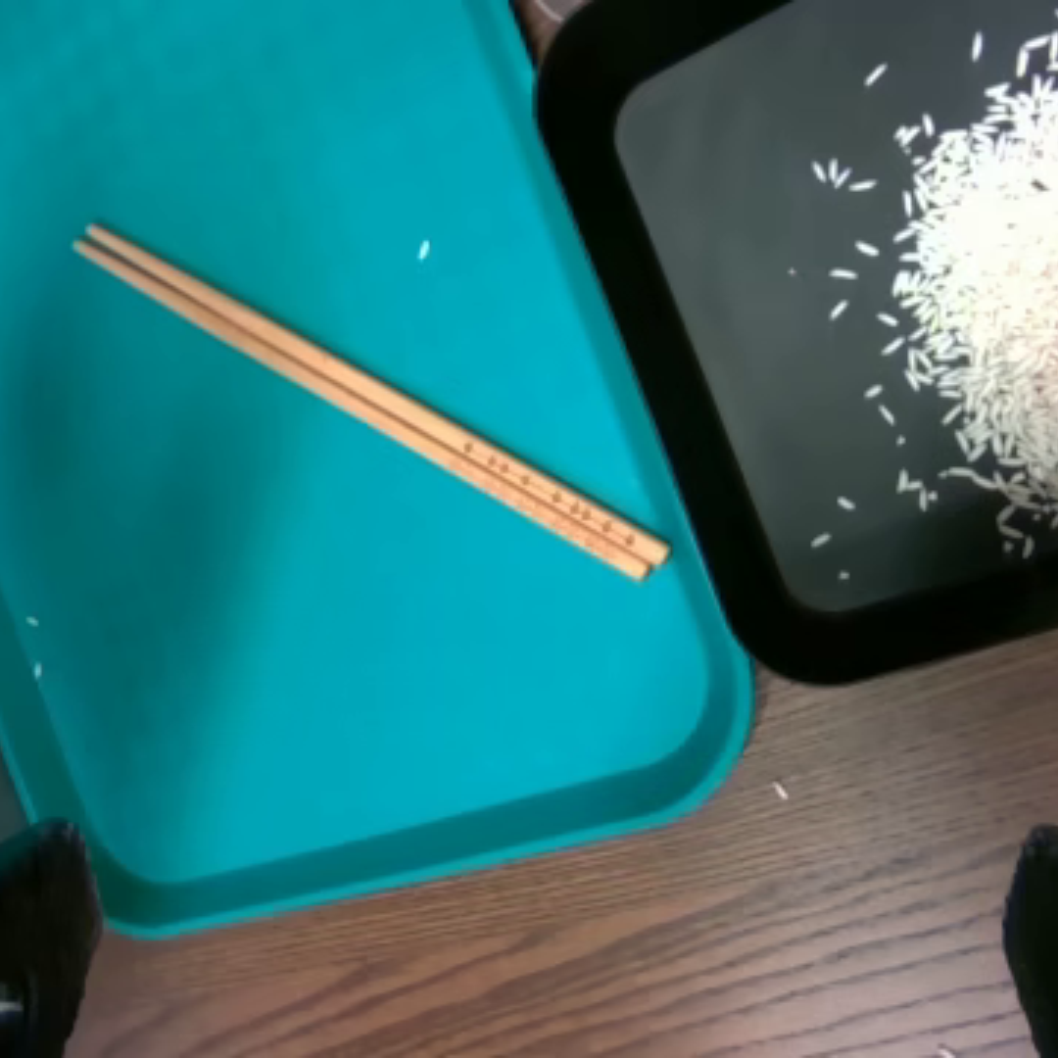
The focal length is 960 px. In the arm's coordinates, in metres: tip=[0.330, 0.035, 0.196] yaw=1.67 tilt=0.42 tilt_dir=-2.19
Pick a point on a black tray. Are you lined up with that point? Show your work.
Black tray: at (753, 371)
Going straight down, the gripper lands at: (767, 543)
Error right in the picture ≈ -0.005 m
Error up in the picture ≈ 0.051 m
Picture right, in the arm's axes = (cos(yaw), sin(yaw)) = (cos(1.67), sin(1.67)) = (-0.099, 0.995)
Picture up, in the arm's axes = (-sin(yaw), cos(yaw)) = (-0.995, -0.099)
Move = error right × picture right + error up × picture up = -0.005 × (-0.099, 0.995) + 0.051 × (-0.995, -0.099) = (-0.050, -0.010) m
Target = tip + move = (0.330, 0.035) + (-0.050, -0.010) = (0.280, 0.025) m
Distance to move = √((-0.050)² + (-0.010)²) = 0.051 m
Lined up (within 0.02 m)? 0.051 ≥ 0.02, so no
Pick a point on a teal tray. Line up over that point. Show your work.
Teal tray: at (362, 700)
Going straight down, the gripper lands at: (767, 543)
Error right in the picture ≈ -0.139 m
Error up in the picture ≈ -0.066 m
Picture right, in the arm's axes = (cos(yaw), sin(yaw)) = (cos(1.67), sin(1.67)) = (-0.099, 0.995)
Picture up, in the arm's axes = (-sin(yaw), cos(yaw)) = (-0.995, -0.099)
Move = error right × picture right + error up × picture up = -0.139 × (-0.099, 0.995) + (-0.066) × (-0.995, -0.099) = (0.079, -0.132) m
Target = tip + move = (0.330, 0.035) + (0.079, -0.132) = (0.409, -0.097) m
Distance to move = √(0.079² + (-0.132)²) = 0.154 m
Lined up before the move (within 0.02 m)? 0.154 ≥ 0.02, so no
